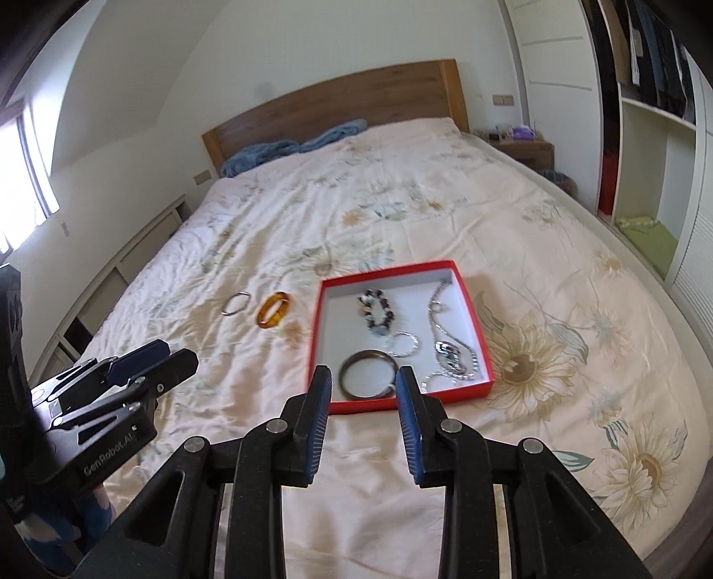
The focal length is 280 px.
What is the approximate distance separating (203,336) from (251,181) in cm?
120.1

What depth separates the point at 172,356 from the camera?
14.2 centimetres

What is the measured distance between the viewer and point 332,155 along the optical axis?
121.8 centimetres

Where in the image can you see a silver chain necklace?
(448,343)

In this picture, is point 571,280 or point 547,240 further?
point 547,240

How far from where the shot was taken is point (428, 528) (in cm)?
17.6

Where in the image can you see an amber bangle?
(273, 310)

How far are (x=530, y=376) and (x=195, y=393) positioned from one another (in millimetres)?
482

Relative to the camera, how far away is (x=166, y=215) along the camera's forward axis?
1708 millimetres

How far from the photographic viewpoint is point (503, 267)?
1.280 ft

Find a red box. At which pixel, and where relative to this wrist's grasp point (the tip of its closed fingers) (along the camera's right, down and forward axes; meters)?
(315, 329), offset (-0.065, -0.002, 0.233)

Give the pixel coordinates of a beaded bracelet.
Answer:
[377, 310]

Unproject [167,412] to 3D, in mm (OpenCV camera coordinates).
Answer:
(-336, 187, 358)

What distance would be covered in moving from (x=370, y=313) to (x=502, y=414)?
0.745 ft

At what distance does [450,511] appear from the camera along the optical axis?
0.161ft

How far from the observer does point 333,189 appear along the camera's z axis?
87.9 cm

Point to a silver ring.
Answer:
[235,303]

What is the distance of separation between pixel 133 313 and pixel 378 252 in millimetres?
814

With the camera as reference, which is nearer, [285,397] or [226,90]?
[285,397]

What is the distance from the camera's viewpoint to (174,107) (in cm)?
134.7

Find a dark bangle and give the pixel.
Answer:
[368,374]

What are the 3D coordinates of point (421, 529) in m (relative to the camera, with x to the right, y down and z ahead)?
(0.051, 0.198, 0.177)

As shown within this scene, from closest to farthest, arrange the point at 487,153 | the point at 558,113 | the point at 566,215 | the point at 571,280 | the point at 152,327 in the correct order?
the point at 571,280 < the point at 566,215 < the point at 152,327 < the point at 487,153 < the point at 558,113
